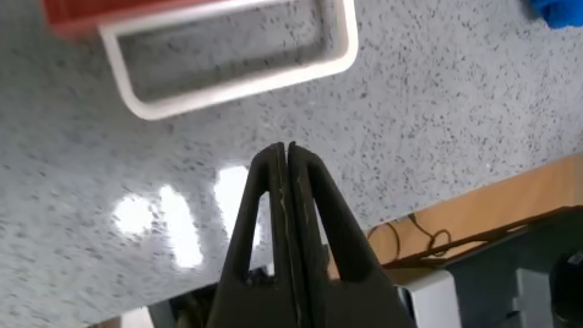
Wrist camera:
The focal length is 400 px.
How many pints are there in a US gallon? 8 pints
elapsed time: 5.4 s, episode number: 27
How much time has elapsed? The elapsed time is 5.4 s.
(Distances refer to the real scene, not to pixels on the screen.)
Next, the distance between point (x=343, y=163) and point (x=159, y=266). 15.6cm
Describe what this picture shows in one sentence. A dark gripper points over a shiny, speckled grey countertop with a white rounded frame-like item and something red at the top, a bit of blue in the corner, and a wooden-coloured floor below.
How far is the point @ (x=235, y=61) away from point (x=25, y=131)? 13.7cm
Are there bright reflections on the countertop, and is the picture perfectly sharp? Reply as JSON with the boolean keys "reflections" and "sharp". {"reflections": true, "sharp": false}
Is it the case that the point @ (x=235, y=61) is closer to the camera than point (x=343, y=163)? yes
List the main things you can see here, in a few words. Speckled counter, white frame-shaped item, red item, blue item, black gripper, cord
